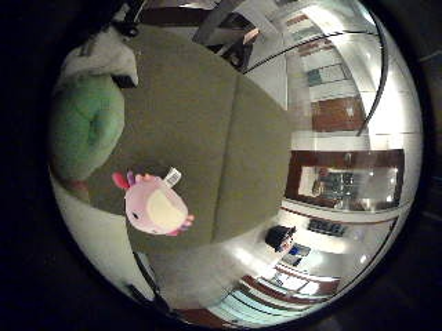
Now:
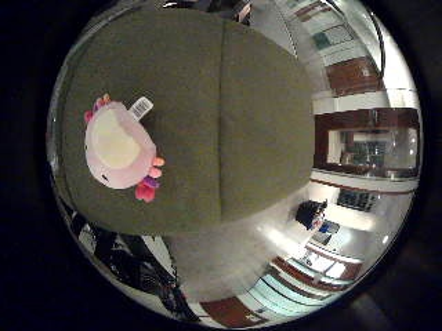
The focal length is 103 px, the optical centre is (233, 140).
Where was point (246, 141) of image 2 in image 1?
[236, 190]
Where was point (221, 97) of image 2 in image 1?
[226, 160]
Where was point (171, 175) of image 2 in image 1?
hidden
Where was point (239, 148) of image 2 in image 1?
[231, 195]
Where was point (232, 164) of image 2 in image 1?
[225, 206]
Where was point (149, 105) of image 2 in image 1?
[178, 175]
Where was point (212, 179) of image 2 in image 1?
[210, 216]
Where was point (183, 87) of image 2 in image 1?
[200, 152]
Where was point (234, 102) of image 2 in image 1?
[233, 164]
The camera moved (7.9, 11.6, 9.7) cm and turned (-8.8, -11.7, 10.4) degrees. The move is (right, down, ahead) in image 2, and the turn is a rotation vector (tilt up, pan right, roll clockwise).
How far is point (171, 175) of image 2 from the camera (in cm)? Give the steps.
Same point in image 1: hidden, so can't triangulate
Depth by eye ≈ 18.8 cm
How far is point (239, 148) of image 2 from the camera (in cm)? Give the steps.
Same point in image 1: (231, 195)
Lens distortion: too large to triangulate
Depth by eye ≈ 26.2 cm
